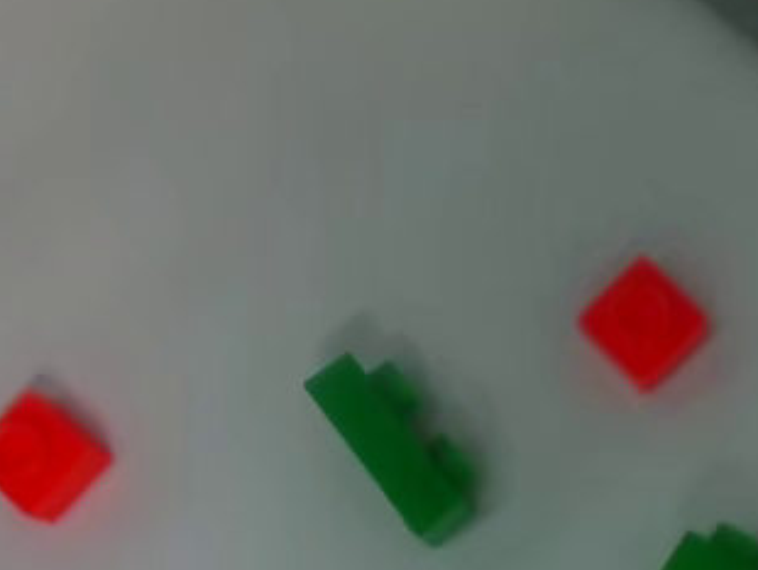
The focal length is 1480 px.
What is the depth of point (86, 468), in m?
0.250
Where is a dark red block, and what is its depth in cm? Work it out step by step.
Position in the image: (40, 456)
Edges: (0, 417), (78, 495)
Size in pixels = √((78 - 0)² + (495 - 417)²) = 110 px
Actual size ≈ 1.8 cm
Depth = focal length × actual size / size in pixels = 1480 × 1.8 / 110 = 24.2 cm
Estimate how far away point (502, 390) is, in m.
0.251
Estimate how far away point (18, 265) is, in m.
0.261
